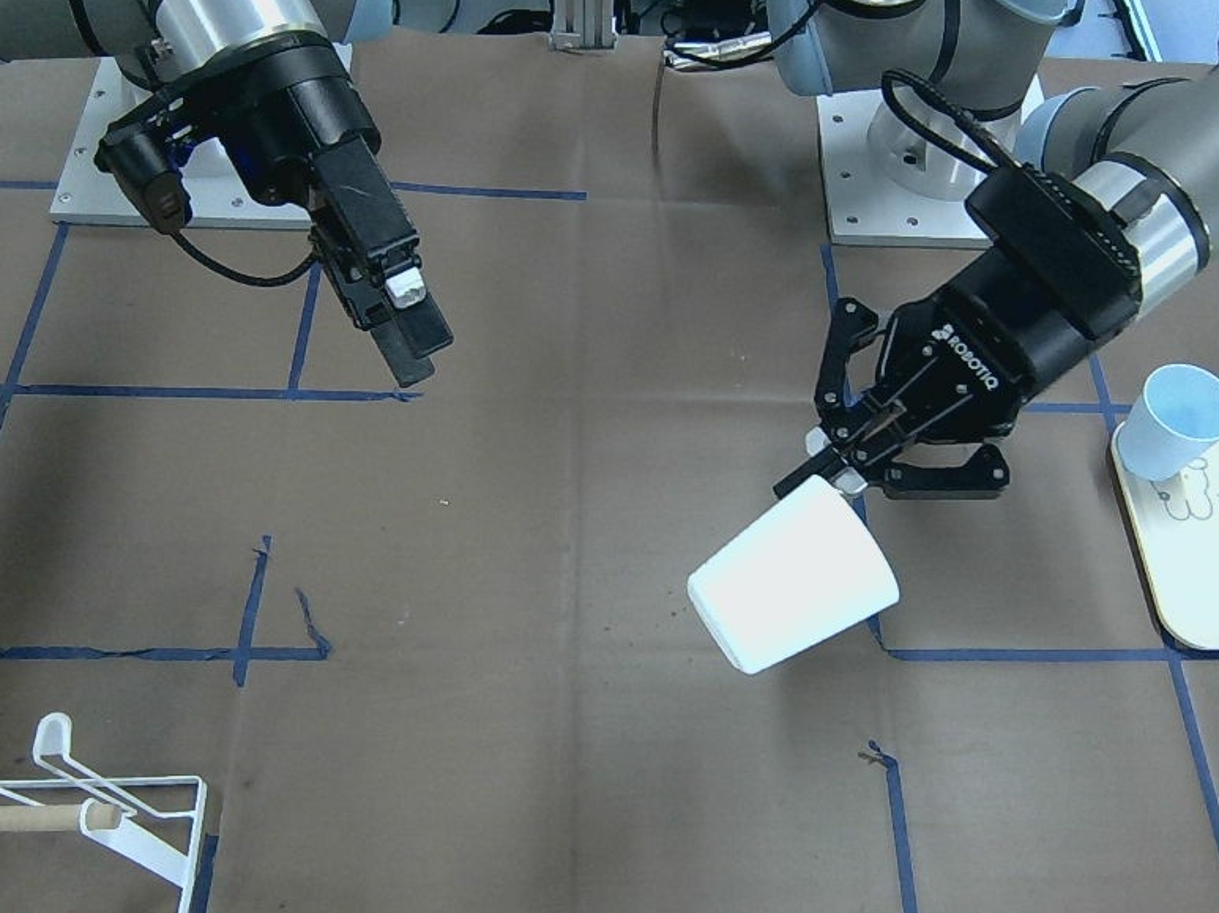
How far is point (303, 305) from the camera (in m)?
1.010
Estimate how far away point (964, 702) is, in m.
0.848
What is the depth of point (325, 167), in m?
0.513
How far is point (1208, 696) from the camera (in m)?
0.864
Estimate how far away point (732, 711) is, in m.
0.837
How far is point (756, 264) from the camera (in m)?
1.055
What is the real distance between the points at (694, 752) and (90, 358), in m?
0.631
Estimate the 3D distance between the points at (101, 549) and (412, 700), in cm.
28.4
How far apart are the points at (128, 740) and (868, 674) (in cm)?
55.5
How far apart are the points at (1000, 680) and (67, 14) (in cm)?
77.5
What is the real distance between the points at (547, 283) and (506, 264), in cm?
4.4
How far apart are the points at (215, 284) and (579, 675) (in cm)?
51.0
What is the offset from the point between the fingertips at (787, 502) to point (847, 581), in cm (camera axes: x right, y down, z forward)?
2.5, 3.7, -2.9
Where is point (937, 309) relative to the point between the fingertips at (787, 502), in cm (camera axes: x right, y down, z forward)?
7.4, -9.6, -0.7
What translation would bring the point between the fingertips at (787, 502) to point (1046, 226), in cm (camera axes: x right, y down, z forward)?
10.0, -11.9, -8.7
